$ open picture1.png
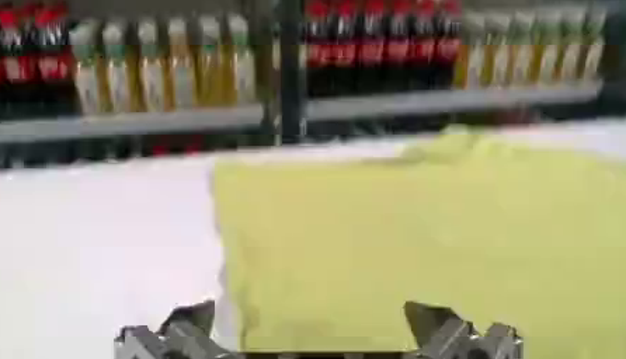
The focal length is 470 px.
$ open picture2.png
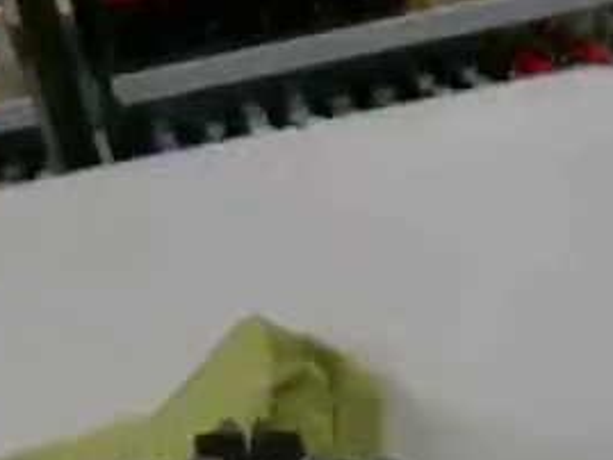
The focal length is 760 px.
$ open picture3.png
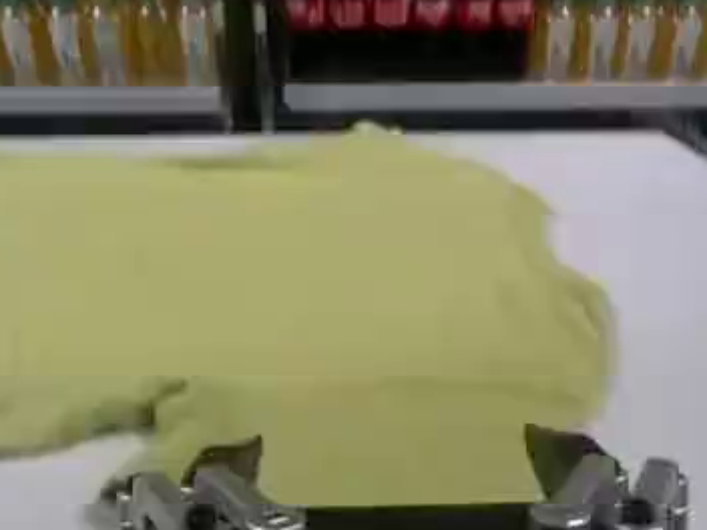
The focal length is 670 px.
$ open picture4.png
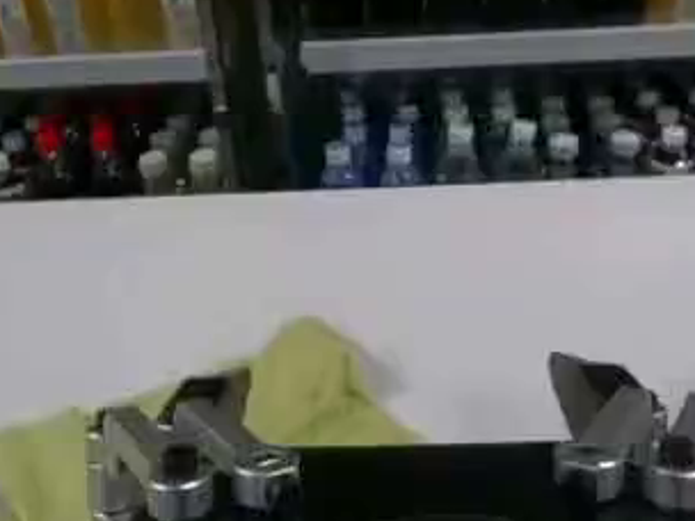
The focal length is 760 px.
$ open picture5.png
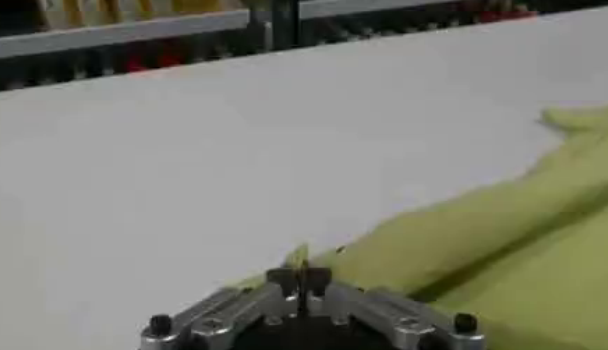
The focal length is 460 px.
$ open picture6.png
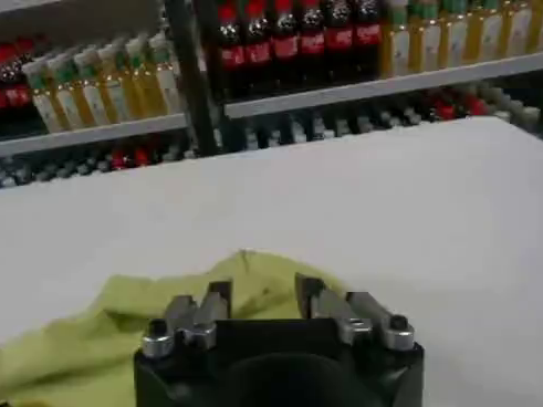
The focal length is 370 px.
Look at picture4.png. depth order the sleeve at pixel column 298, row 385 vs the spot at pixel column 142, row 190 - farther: The spot at pixel column 142, row 190.
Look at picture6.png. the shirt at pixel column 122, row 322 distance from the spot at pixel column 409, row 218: 0.276 m.
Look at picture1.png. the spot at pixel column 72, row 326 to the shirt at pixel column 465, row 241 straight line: 0.339 m.
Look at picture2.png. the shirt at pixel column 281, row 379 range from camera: 0.307 m.
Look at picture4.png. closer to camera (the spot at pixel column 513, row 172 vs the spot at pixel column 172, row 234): The spot at pixel column 172, row 234.
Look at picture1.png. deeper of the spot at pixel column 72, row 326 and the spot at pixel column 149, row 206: The spot at pixel column 149, row 206.
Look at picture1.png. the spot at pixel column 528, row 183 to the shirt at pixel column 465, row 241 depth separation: 0.135 m.
